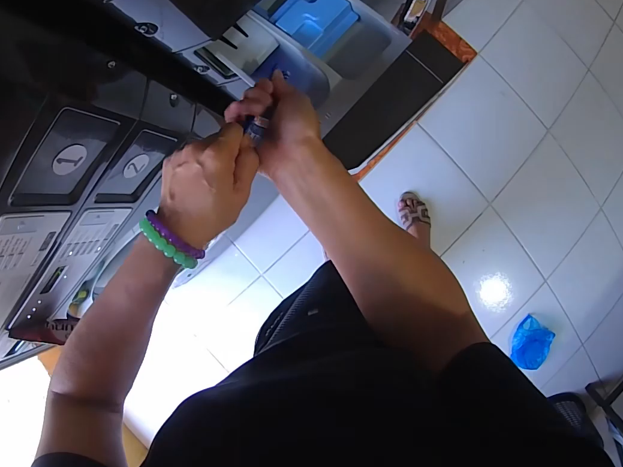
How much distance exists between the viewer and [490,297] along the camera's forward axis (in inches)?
49.56

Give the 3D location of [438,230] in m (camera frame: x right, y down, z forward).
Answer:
(0.452, -0.007, 1.252)

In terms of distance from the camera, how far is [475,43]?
116.3 centimetres

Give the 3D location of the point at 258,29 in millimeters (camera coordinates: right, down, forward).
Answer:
(-55, -247, 397)

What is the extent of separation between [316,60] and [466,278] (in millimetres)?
1096

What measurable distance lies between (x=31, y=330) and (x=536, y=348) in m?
1.570

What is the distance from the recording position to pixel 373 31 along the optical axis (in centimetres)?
39.4

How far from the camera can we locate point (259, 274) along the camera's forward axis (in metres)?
1.346

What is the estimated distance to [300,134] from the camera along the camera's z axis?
31.3 cm

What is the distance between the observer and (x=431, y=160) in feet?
4.010

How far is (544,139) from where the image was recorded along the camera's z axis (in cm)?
116.9

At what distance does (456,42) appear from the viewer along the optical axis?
1187 millimetres

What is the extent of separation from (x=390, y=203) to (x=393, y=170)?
0.116 m

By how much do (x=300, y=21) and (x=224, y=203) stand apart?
245mm

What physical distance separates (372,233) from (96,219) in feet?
1.120

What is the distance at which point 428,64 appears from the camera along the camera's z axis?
334mm

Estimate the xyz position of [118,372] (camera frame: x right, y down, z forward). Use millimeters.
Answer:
(-174, 135, 295)

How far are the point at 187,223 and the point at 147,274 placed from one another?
0.182 ft
